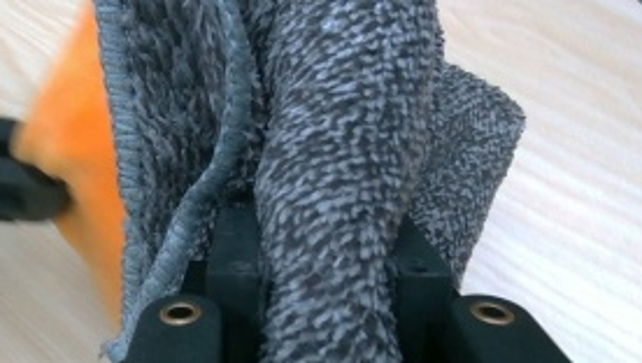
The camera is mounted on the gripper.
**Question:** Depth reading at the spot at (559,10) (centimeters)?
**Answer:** 31.9 centimetres

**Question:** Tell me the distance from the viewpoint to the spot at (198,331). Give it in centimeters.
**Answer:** 6.4 centimetres

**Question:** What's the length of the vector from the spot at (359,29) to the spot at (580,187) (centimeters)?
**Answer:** 21.5 centimetres

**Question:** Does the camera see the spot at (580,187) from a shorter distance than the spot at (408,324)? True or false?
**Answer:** False

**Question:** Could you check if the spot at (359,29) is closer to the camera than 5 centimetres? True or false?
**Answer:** False

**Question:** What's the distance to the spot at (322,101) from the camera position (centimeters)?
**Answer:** 8.0 centimetres

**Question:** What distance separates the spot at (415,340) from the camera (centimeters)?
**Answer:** 7.8 centimetres

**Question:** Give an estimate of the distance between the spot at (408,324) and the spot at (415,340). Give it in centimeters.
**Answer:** 0.3 centimetres

